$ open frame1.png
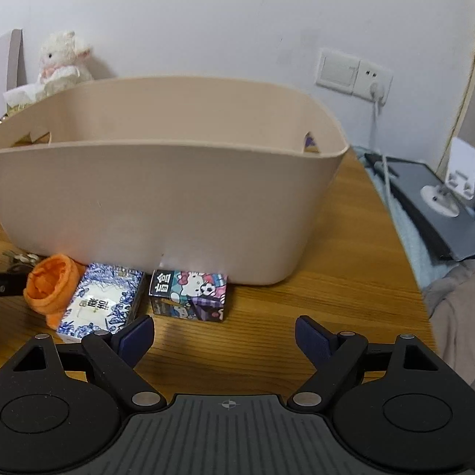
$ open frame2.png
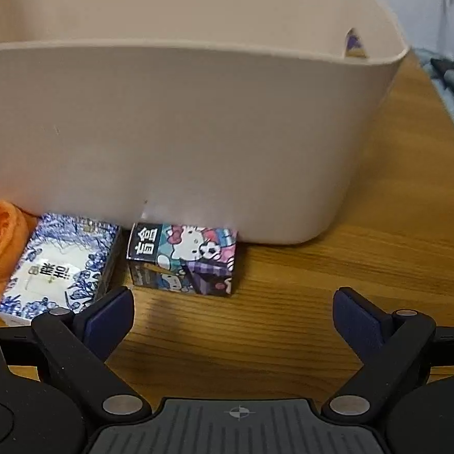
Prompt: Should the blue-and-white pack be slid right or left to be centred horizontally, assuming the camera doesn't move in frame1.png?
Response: Right

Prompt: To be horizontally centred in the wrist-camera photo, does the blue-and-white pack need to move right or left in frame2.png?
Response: Right

